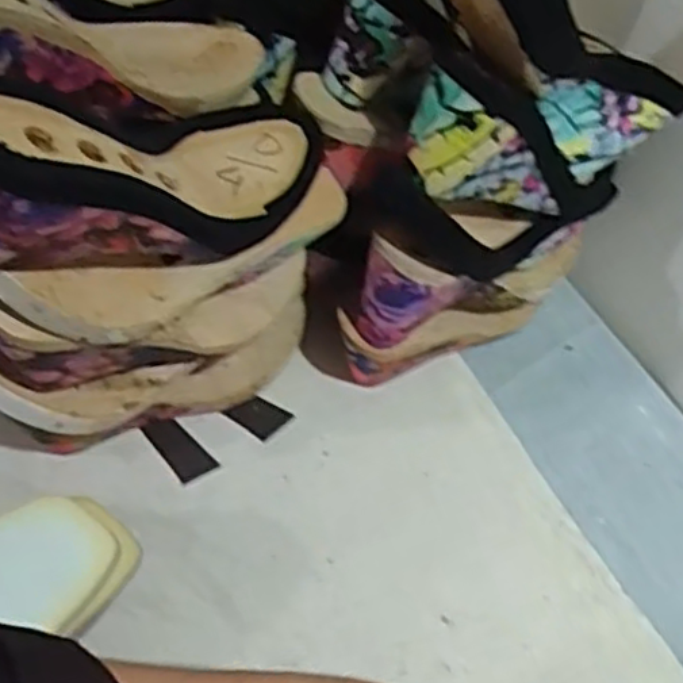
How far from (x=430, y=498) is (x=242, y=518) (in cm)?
14.1

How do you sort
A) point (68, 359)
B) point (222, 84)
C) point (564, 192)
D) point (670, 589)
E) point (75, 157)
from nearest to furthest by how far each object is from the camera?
point (75, 157), point (68, 359), point (222, 84), point (564, 192), point (670, 589)

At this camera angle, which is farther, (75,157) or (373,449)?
(373,449)

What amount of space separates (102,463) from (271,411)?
0.427ft

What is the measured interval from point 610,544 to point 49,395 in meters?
0.422

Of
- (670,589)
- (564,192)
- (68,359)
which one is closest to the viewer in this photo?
(68,359)

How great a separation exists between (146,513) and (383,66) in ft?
1.130

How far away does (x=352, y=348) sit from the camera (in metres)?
0.621

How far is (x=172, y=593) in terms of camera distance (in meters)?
0.595

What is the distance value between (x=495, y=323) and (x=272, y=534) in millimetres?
245

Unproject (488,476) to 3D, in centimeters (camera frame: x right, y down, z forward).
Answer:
(11.2, 10.3, 66.9)

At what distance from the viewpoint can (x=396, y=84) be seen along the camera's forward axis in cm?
54.0

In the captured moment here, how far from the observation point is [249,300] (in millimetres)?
570

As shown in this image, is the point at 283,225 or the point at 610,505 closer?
the point at 283,225

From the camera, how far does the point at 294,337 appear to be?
2.211 ft

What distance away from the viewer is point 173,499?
24.48 inches

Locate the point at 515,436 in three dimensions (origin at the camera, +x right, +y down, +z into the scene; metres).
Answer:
(0.138, 0.075, 0.697)

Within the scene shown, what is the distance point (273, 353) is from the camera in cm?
66.6

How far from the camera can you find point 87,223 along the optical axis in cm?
39.3

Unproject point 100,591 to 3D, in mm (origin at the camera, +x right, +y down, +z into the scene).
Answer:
(-140, 145, 503)

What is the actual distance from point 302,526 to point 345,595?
57 millimetres

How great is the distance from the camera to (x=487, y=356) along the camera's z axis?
2.361 feet

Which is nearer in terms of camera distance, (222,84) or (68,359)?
(68,359)
